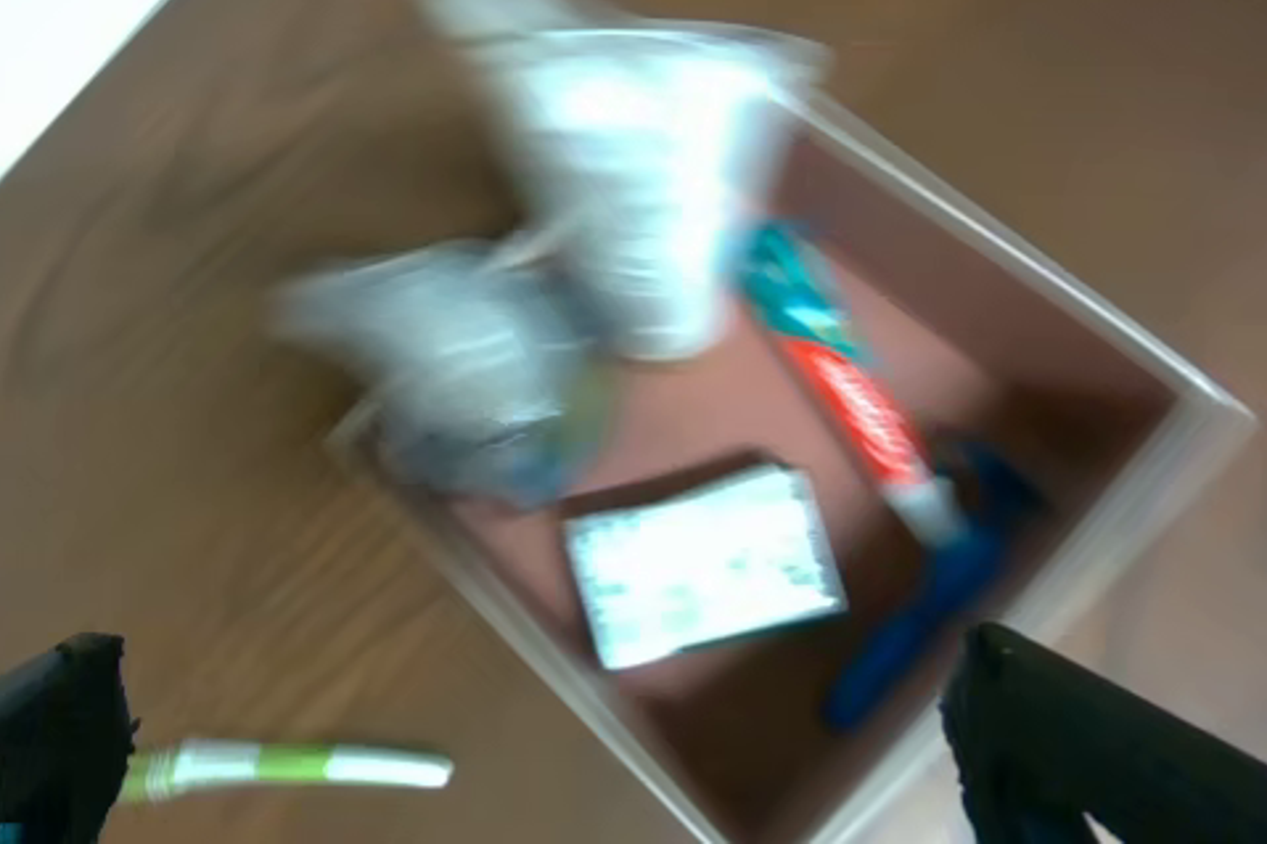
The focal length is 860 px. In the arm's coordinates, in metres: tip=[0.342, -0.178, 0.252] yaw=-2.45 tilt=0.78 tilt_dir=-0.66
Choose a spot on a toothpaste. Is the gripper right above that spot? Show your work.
Toothpaste: pixel (786, 276)
Going straight down, the gripper lands at: (652, 650)
Offset right in the image ≈ 0.059 m
Offset up in the image ≈ 0.146 m
Image right, in the arm's axes = (cos(yaw), sin(yaw)) = (cos(-2.45), sin(-2.45)) = (-0.770, -0.638)
Image up, in the arm's axes = (-sin(yaw), cos(yaw)) = (0.638, -0.770)
Move = offset right × image right + offset up × image up = 0.059 × (-0.770, -0.638) + 0.146 × (0.638, -0.770) = (0.048, -0.150) m
Goal = tip + move = (0.342, -0.178) + (0.048, -0.150) = (0.390, -0.328) m
Length of the move = √(0.048² + (-0.150)²) = 0.157 m
Lined up (within 0.02 m)? 0.157 ≥ 0.02, so no
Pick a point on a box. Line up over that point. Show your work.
Box: pixel (1017, 363)
Going straight down, the gripper lands at: (652, 650)
Offset right in the image ≈ 0.136 m
Offset up in the image ≈ 0.100 m
Image right, in the arm's axes = (cos(yaw), sin(yaw)) = (cos(-2.45), sin(-2.45)) = (-0.770, -0.638)
Image up, in the arm's axes = (-sin(yaw), cos(yaw)) = (0.638, -0.770)
Move = offset right × image right + offset up × image up = 0.136 × (-0.770, -0.638) + 0.100 × (0.638, -0.770) = (-0.041, -0.164) m
Goal = tip + move = (0.342, -0.178) + (-0.041, -0.164) = (0.301, -0.342) m
Length of the move = √((-0.041)² + (-0.164)²) = 0.169 m
Lined up to begin with (within 0.02 m)? 0.169 ≥ 0.02, so no
